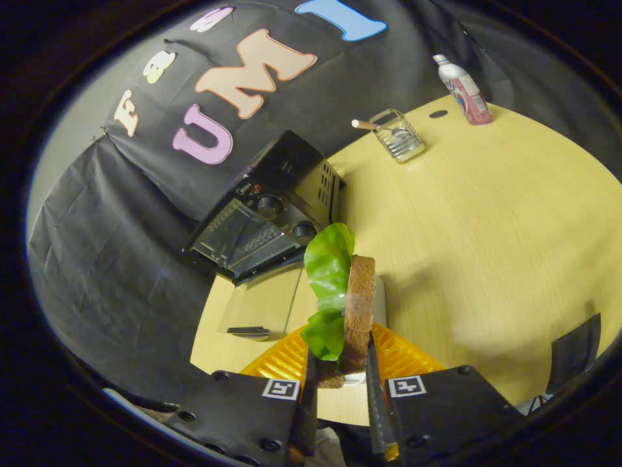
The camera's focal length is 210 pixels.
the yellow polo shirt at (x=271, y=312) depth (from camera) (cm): no yellow polo shirt visible
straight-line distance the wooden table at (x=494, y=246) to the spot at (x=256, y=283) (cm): 49.0
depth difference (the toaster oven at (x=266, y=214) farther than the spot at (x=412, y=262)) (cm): 6.8
